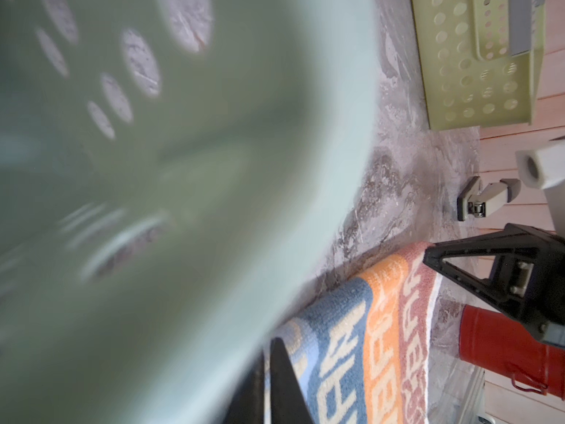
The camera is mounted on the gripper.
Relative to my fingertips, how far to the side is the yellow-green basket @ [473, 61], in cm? Right: 20.1 centimeters
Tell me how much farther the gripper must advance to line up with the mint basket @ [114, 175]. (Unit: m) Approx. 0.017 meters
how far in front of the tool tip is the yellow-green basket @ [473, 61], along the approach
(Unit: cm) Approx. 20.5 centimeters
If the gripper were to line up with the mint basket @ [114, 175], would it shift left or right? Left
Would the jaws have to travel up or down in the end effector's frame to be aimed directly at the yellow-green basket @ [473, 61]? Up
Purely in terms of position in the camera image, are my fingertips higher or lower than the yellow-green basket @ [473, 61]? Lower
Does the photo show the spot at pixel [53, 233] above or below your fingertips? Above
